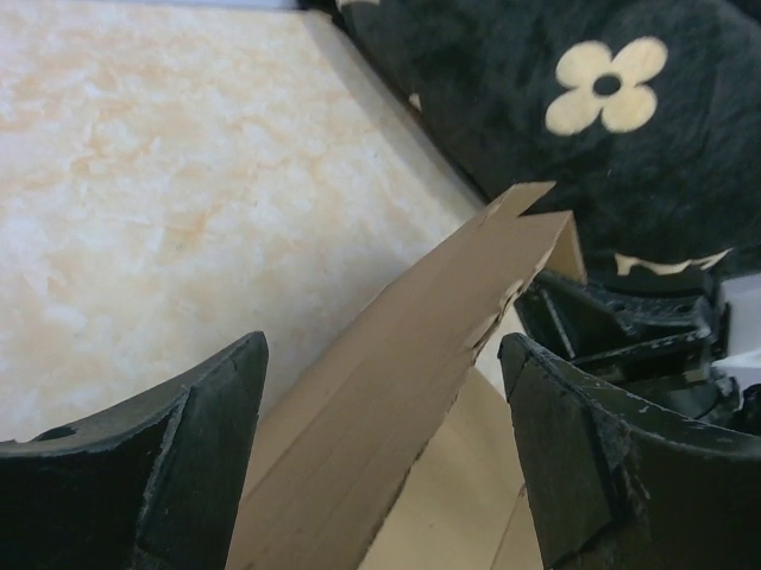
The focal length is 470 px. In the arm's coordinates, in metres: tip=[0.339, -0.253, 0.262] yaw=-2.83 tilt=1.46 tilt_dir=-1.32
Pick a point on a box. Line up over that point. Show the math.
Box: at (384, 468)
Where the gripper would land: (226, 474)
Error right in the picture ≈ 0.013 m
Error up in the picture ≈ -0.031 m
Picture right, in the arm's axes = (cos(yaw), sin(yaw)) = (cos(-2.83), sin(-2.83)) = (-0.952, -0.307)
Picture up, in the arm's axes = (-sin(yaw), cos(yaw)) = (0.307, -0.952)
Move = error right · picture right + error up · picture up = 0.013 · (-0.952, -0.307) + (-0.031) · (0.307, -0.952) = (-0.022, 0.026) m
Goal = tip + move = (0.339, -0.253) + (-0.022, 0.026) = (0.317, -0.227) m
Distance to move = √((-0.022)² + 0.026²) = 0.034 m
Lined up to begin with (within 0.02 m)? 0.034 ≥ 0.02, so no
